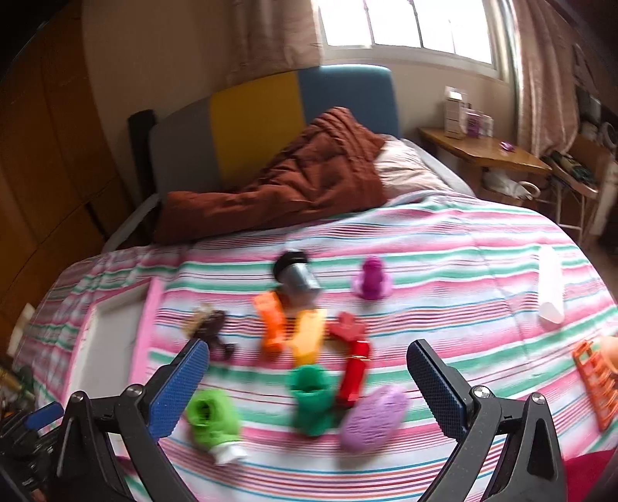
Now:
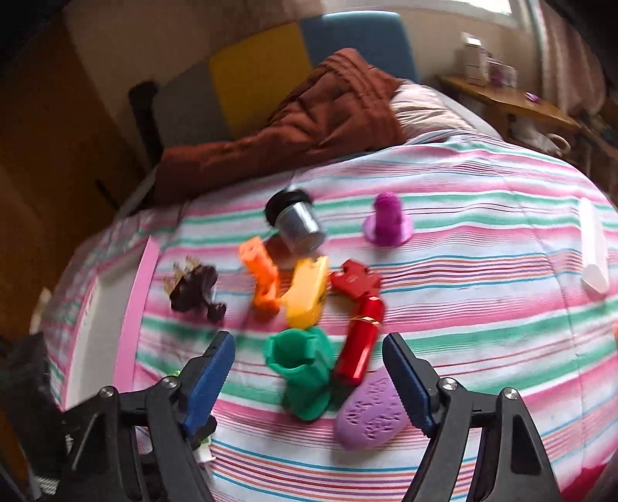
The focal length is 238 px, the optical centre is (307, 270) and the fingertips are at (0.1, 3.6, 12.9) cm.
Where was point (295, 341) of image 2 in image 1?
[312, 374]
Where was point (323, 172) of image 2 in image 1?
[317, 232]
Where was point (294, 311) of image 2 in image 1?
[300, 352]
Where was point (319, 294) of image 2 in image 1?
[319, 339]
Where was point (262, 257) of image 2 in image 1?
[273, 309]
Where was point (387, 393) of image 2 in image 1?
[378, 409]
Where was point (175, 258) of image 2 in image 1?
[182, 300]
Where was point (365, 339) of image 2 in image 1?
[357, 372]
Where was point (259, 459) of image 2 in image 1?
[274, 471]
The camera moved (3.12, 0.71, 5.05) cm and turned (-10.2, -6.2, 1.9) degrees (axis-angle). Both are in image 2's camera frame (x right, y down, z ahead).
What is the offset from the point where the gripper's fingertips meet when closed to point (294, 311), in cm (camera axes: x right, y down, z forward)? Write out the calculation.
In image 1: (300, 352)
Lens distortion: small
Without the rotation = (300, 352) rotated by (10.2, 6.2, -1.9) degrees = (328, 307)
Parallax in x = 328 - 294 = 34 px
Pixels from centre = 328 - 307 = 21 px
Depth = (focal length * move right - pixels from centre * move ahead) / parallax = (238 * 3.12 - 21 * 5.05) / 34 = (742.56 - 106.05) / 34 = 636.51 / 34 = 18.7 cm
Right of the camera = (x - centre x) * depth / focal length = (294 - 307) * 18.7 / 238 = -1.0 cm
Down from the camera = (y - centre y) * depth / focal length = (311 - 270) * 18.7 / 238 = 3.2 cm
From the fingertips = (right, down, depth) - fingertips = (-1.0, 3.2, 18.7) - (0.1, 3.6, 12.9) = (-1.1, -0.4, 5.8) cm
Between the fingers? no
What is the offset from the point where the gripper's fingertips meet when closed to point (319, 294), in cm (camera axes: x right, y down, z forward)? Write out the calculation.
In image 1: (319, 339)
Lens distortion: small
Without the rotation = (319, 339) rotated by (10.2, 6.2, -1.9) degrees = (346, 295)
Parallax in x = 346 - 319 = 27 px
Pixels from centre = 346 - 307 = 39 px
Depth = (focal length * move right - pixels from centre * move ahead) / parallax = (238 * 3.12 - 39 * 5.05) / 27 = (742.56 - 196.95) / 27 = 545.61 / 27 = 20.2 cm
Right of the camera = (x - centre x) * depth / focal length = (319 - 307) * 20.2 / 238 = 1.0 cm
Down from the camera = (y - centre y) * depth / focal length = (294 - 270) * 20.2 / 238 = 2.0 cm
From the fingertips = (right, down, depth) - fingertips = (1.0, 2.0, 20.2) - (0.1, 3.6, 12.9) = (0.9, -1.6, 7.3) cm
Between the fingers? no
